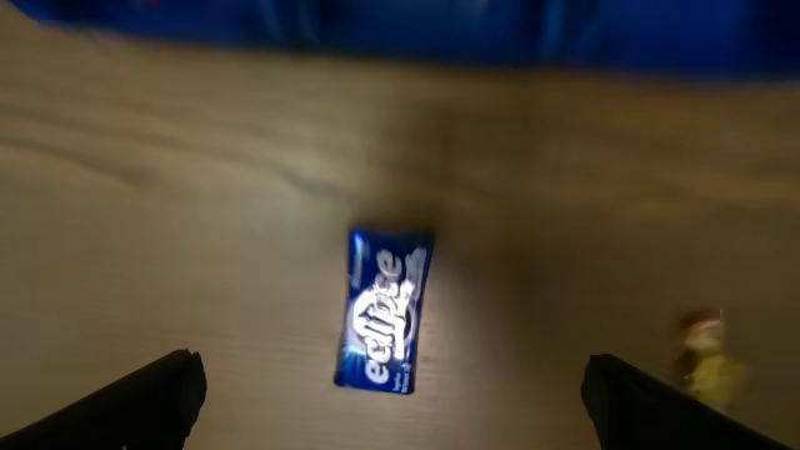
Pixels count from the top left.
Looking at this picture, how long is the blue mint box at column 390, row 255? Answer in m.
0.073m
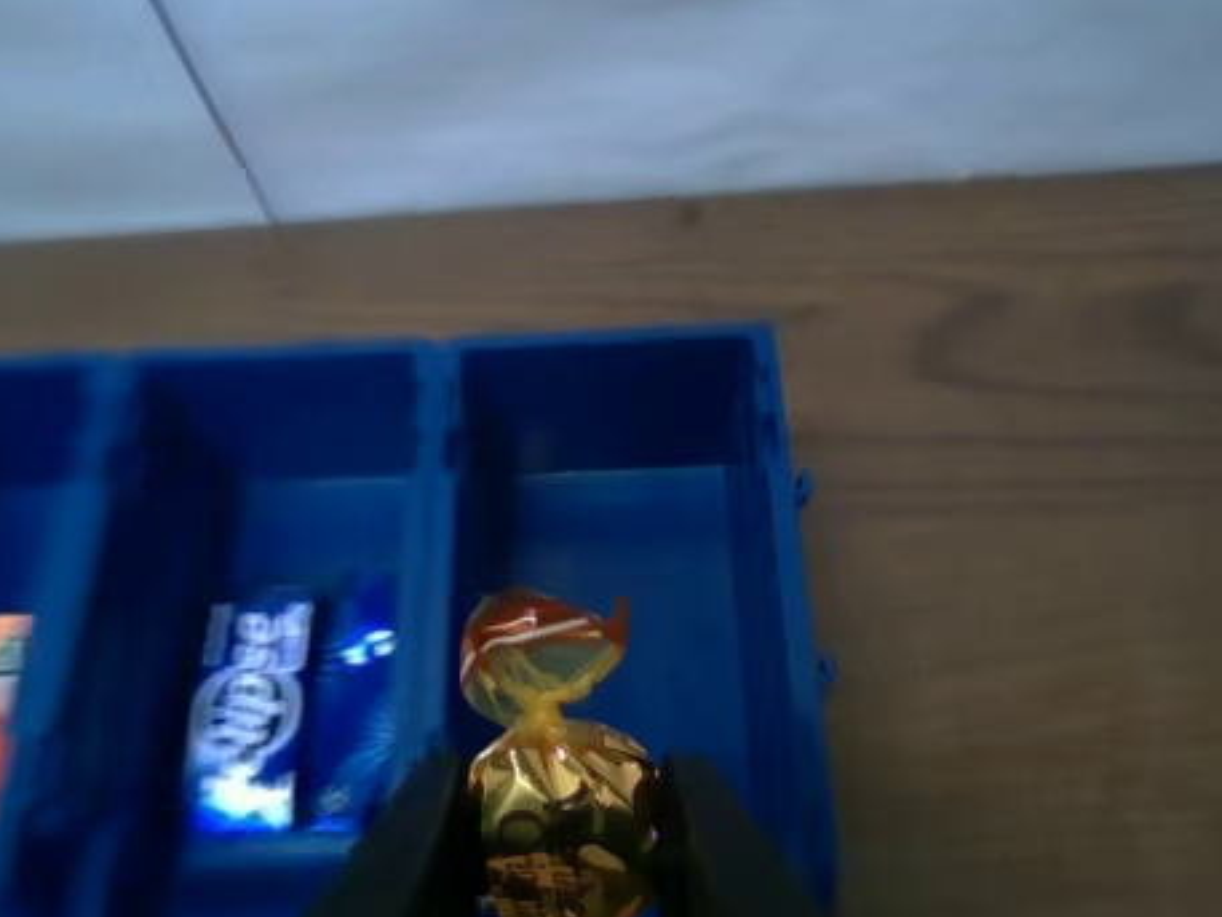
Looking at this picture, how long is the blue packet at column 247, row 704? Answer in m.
0.073m
